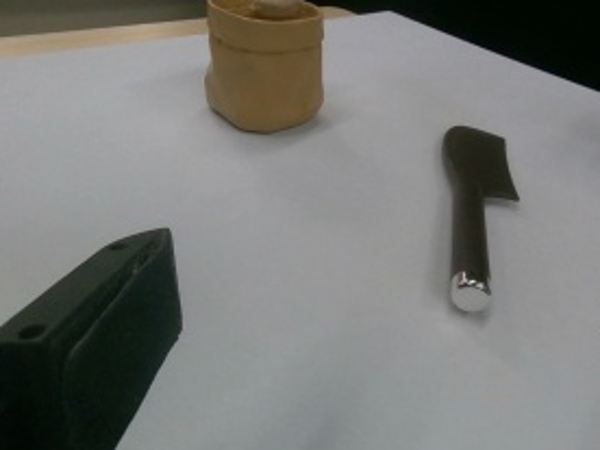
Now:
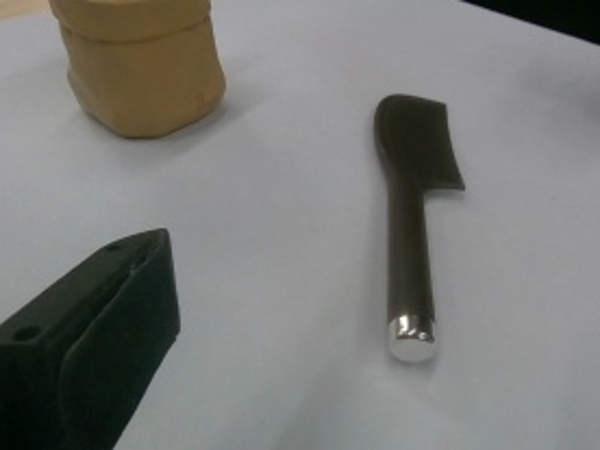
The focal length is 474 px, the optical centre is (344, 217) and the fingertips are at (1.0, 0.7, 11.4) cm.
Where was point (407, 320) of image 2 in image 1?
[467, 274]
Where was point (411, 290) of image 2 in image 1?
[471, 255]
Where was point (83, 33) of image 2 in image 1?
[230, 42]
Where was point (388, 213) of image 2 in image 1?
[452, 208]
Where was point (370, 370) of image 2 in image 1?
[432, 314]
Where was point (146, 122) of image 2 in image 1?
[261, 119]
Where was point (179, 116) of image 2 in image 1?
[286, 118]
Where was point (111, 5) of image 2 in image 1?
[255, 23]
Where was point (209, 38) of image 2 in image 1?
[319, 60]
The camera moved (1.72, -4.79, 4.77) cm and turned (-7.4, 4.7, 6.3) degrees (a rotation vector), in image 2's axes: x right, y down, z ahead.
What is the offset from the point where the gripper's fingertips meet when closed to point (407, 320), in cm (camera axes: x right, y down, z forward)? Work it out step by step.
In image 1: (467, 274)
Lens distortion: small
Corrected for the turn = (467, 274) rotated by (7.4, -4.7, -6.3) degrees = (428, 201)
Shift in y = 201 − 320 = -119 px
Pixels from centre = 201 − 217 = -16 px
Depth = (focal length × move down − pixels from centre × move ahead) / shift = (474 × (-4.79) − (-16) × 4.77) / (-119) = (-2270.46 − (-76.32)) / (-119) = -2194.14 / (-119) = 18.4 cm
Right of the camera = (x − centre x) × depth / focal length = (407 − 344) × 18.4 / 474 = 2.4 cm
Down from the camera = (y − centre y) × depth / focal length = (320 − 217) × 18.4 / 474 = 4.0 cm
Offset = (right, down, depth) − fingertips = (2.4, 4.0, 18.4) − (1.0, 0.7, 11.4) = (1.4, 3.3, 7.0) cm
Between the fingers? no
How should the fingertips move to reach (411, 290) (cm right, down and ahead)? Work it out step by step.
In image 1: (471, 255)
Lens distortion: small
Corrected for the turn = (471, 255) rotated by (7.4, -4.7, -6.3) degrees = (430, 182)
Shift in y = 182 − 290 = -108 px
Pixels from centre = 182 − 217 = -35 px
Depth = (focal length × move down − pixels from centre × move ahead) / shift = (474 × (-4.79) − (-35) × 4.77) / (-108) = (-2270.46 − (-166.95)) / (-108) = -2103.51 / (-108) = 19.5 cm
Right of the camera = (x − centre x) × depth / focal length = (411 − 344) × 19.5 / 474 = 2.8 cm
Down from the camera = (y − centre y) × depth / focal length = (290 − 217) × 19.5 / 474 = 3.0 cm
Offset = (right, down, depth) − fingertips = (2.8, 3.0, 19.5) − (1.0, 0.7, 11.4) = (1.8, 2.3, 8.1) cm
Between the fingers? no
